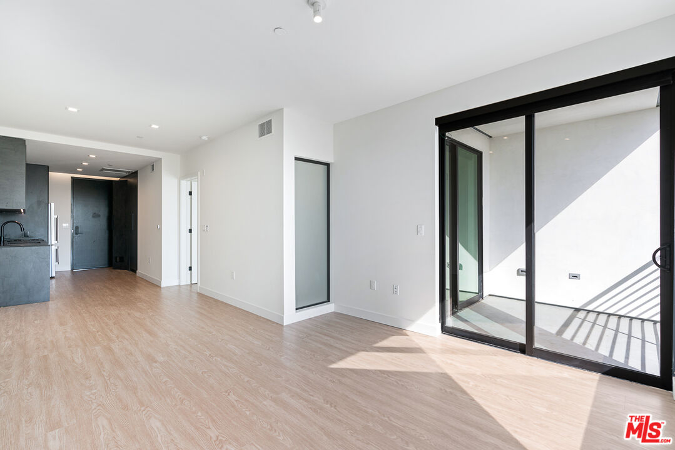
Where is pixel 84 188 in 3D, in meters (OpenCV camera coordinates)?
(-7.00, -1.01, 8.82)

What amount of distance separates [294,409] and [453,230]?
97.6 inches

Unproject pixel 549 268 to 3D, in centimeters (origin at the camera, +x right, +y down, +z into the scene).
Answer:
(198, 41, 297)

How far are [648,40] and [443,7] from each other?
164cm

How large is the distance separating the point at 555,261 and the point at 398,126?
2.23 metres

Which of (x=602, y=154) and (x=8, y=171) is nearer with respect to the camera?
(x=602, y=154)

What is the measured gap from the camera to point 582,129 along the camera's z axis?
2822 mm

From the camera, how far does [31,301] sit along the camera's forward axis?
202 inches

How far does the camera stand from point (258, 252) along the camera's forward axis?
4.50 meters

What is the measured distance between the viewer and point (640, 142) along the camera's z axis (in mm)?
2551

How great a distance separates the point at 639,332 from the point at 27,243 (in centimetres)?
837

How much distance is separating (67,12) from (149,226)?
18.5 ft

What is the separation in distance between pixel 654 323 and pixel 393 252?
2348mm

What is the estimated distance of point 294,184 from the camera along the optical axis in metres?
4.26

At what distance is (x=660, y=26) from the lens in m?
2.35

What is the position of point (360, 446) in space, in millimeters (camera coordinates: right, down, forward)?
(133, 1271, 1824)

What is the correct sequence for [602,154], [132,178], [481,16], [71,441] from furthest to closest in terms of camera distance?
[132,178]
[602,154]
[481,16]
[71,441]

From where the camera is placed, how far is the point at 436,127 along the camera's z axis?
3.58 m

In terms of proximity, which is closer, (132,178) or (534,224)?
(534,224)

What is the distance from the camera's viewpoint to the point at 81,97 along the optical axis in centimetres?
362

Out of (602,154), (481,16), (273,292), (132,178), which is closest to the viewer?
(481,16)

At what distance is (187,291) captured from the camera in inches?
237

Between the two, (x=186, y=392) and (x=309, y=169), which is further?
(x=309, y=169)
